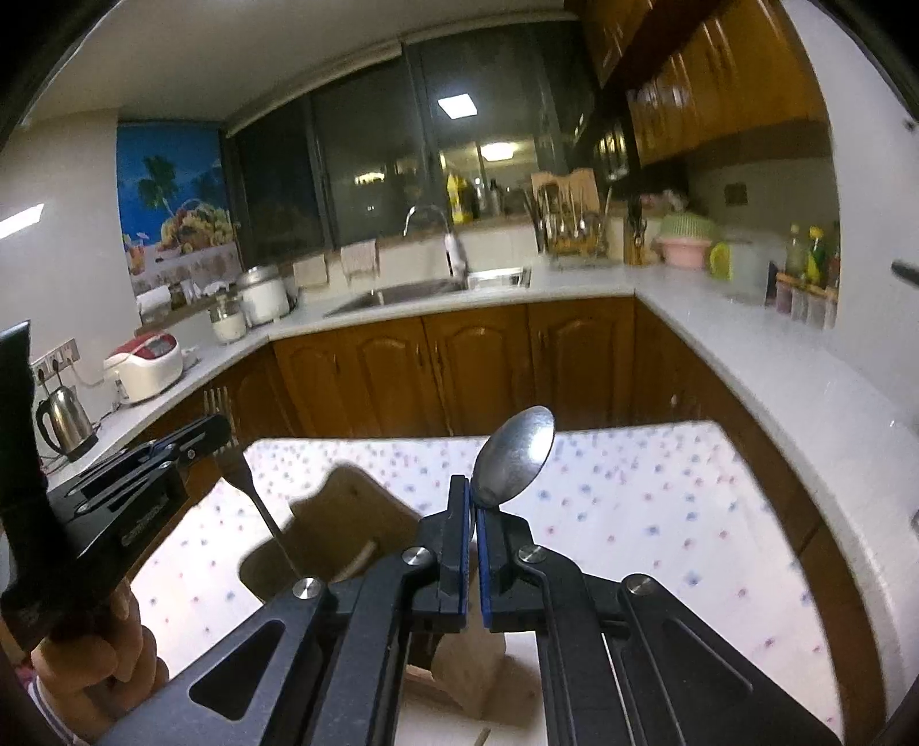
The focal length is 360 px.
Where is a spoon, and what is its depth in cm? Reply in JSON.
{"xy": [512, 457], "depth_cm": 10.5}
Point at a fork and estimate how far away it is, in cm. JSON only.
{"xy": [231, 459], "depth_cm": 16.7}
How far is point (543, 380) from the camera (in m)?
1.18
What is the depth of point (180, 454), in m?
0.14
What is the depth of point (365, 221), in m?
1.68
